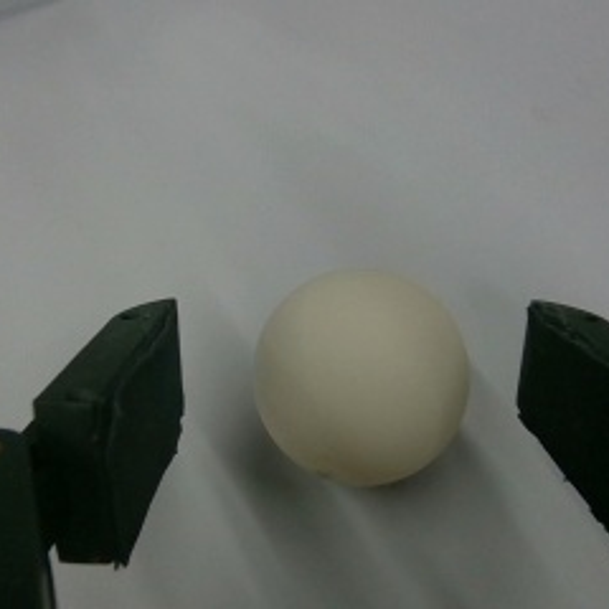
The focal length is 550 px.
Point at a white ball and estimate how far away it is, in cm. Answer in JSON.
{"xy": [359, 379], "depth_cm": 8.7}
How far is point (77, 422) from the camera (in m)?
0.064
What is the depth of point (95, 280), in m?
0.131
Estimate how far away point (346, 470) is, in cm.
9.2
